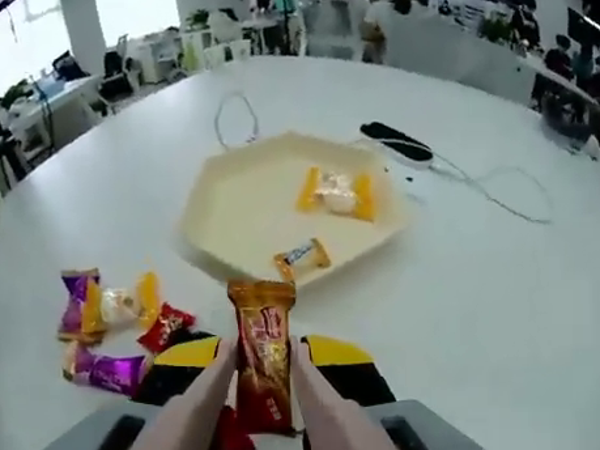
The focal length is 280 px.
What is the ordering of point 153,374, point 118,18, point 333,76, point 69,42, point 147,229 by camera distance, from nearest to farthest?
point 153,374, point 147,229, point 333,76, point 69,42, point 118,18

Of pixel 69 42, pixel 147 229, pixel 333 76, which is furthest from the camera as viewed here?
pixel 69 42

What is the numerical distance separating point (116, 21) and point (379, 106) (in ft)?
16.789

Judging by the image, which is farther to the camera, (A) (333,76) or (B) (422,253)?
(A) (333,76)

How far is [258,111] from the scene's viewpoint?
48.1cm

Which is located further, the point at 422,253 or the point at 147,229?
the point at 147,229

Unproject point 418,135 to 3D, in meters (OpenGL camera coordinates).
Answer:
(0.194, 0.138, -0.398)

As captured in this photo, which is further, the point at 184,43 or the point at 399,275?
the point at 184,43

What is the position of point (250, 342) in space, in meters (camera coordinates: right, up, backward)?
(-0.022, -0.055, -0.120)

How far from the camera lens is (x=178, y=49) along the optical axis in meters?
3.231

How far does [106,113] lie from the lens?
179.6cm

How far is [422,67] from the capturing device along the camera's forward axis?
2.388ft

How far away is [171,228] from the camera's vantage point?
0.897 ft

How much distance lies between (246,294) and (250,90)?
0.570 metres

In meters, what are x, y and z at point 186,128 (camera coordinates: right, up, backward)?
(-0.205, 0.176, -0.453)

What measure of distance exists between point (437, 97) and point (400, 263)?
19.69 inches

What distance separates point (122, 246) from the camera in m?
0.254

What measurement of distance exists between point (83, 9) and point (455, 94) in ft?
16.939

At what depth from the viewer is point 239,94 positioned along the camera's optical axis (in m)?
0.566

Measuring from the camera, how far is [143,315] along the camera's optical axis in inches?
7.51

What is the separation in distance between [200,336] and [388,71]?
0.810 meters

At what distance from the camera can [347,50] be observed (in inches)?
64.60

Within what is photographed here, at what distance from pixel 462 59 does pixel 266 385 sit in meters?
0.982
